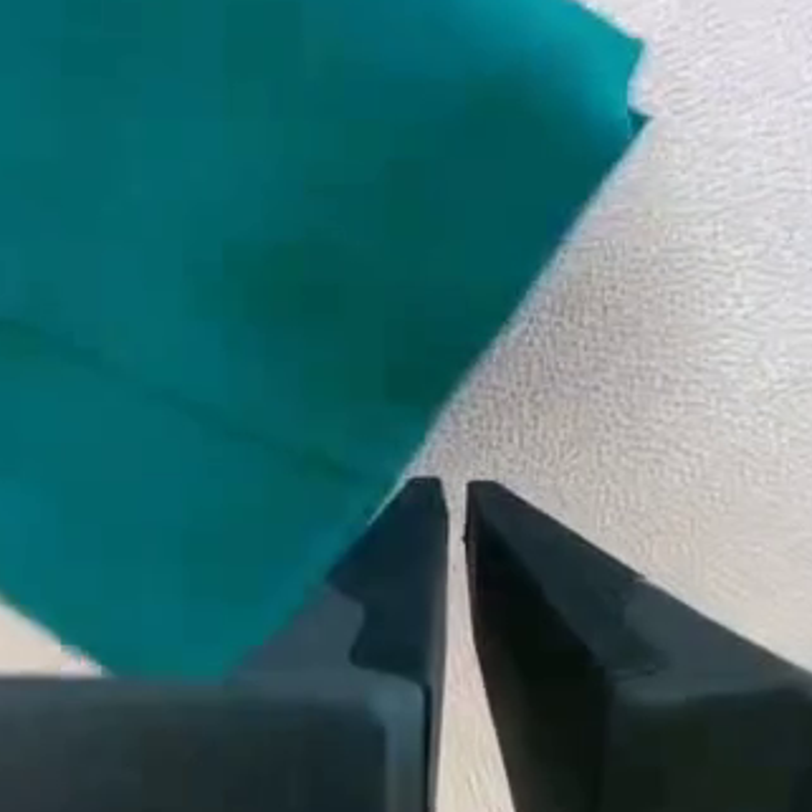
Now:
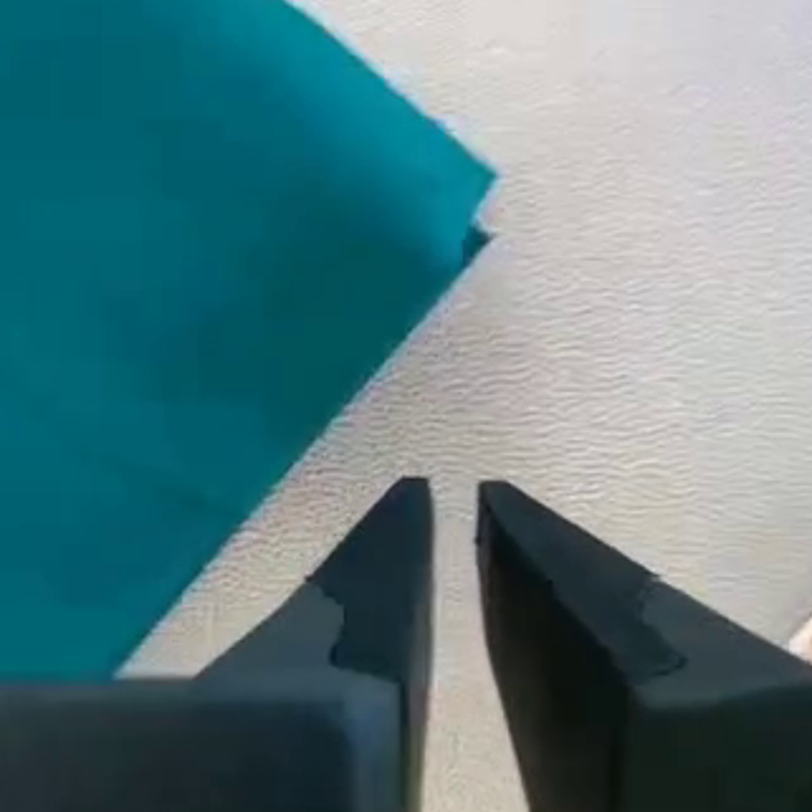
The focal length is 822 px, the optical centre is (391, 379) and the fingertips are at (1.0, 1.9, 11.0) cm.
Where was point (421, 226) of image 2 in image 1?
[567, 116]
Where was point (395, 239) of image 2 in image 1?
[537, 136]
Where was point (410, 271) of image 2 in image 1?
[558, 172]
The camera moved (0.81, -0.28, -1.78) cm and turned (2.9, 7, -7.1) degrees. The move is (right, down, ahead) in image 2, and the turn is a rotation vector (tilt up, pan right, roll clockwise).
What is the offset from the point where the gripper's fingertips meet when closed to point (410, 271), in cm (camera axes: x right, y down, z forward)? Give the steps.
Match in image 1: (558, 172)
Lens distortion: small
With the camera's turn undone = (558, 172) rotated by (-2.9, -7, 7.1) degrees = (475, 234)
Disparity in x = 475 - 410 = 65 px
Pixels from centre = 475 - 391 = 84 px
Depth = (focal length * move right - pixels from centre * move ahead) / disparity = (822 * 0.81 - 84 * (-1.78)) / 65 = (665.82 - (-149.52)) / 65 = 815.34 / 65 = 12.5 cm
Right of the camera = (x - centre x) * depth / focal length = (410 - 391) * 12.5 / 822 = 0.3 cm
Down from the camera = (y - centre y) * depth / focal length = (271 - 379) * 12.5 / 822 = -1.6 cm
Offset = (right, down, depth) - fingertips = (0.3, -1.6, 12.5) - (1.0, 1.9, 11.0) = (-0.7, -3.5, 1.5) cm
Between the fingers? no
